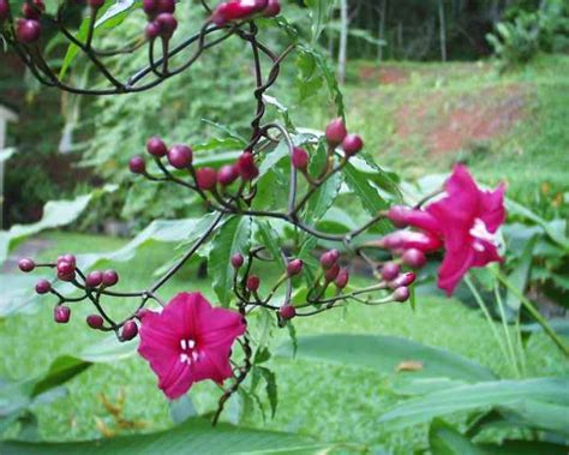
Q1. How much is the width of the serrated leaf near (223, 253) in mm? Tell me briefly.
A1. 17mm

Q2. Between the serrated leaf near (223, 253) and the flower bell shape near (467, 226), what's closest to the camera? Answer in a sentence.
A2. I'd say the flower bell shape.

